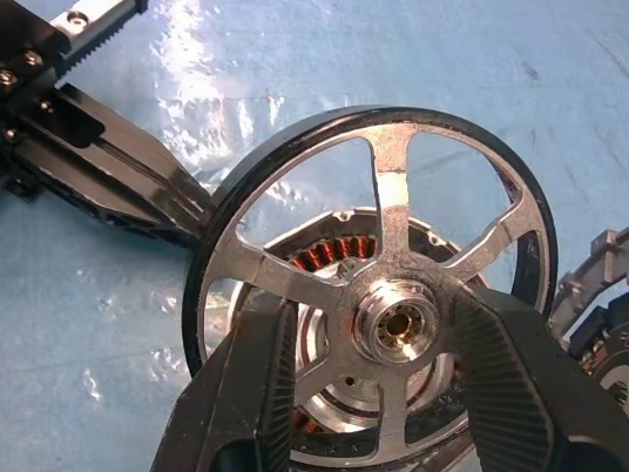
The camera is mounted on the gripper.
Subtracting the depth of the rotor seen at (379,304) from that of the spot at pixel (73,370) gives 7cm.
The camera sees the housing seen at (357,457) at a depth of 13cm.
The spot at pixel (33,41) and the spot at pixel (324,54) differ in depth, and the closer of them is the spot at pixel (33,41).
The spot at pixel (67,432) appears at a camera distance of 16cm.
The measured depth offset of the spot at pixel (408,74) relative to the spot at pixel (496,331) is 17cm.
